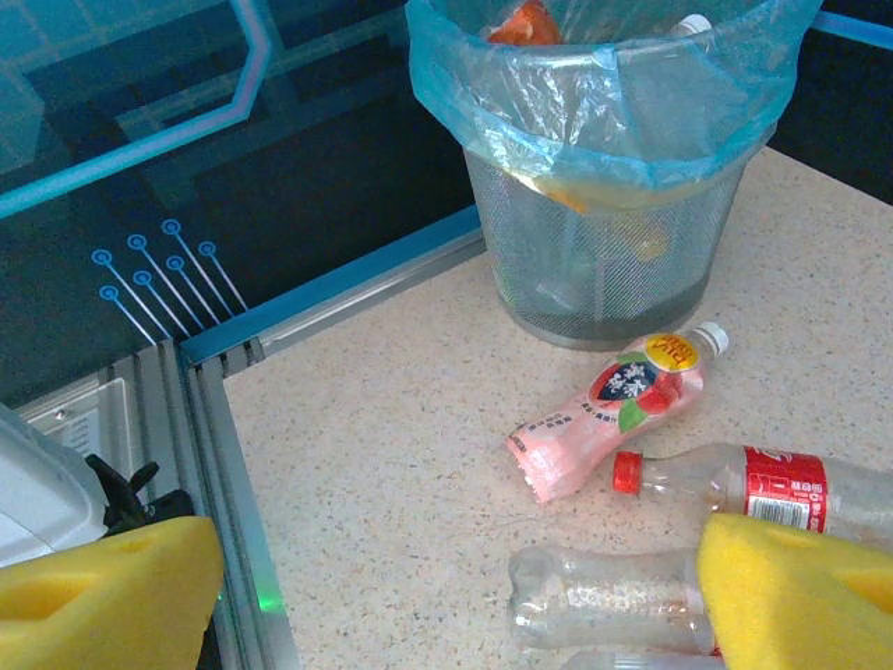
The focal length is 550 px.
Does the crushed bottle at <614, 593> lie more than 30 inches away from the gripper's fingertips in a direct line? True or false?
False
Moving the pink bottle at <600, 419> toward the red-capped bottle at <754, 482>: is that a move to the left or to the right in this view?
right
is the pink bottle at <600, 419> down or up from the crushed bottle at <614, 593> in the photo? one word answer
up
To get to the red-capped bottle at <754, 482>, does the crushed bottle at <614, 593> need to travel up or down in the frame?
up
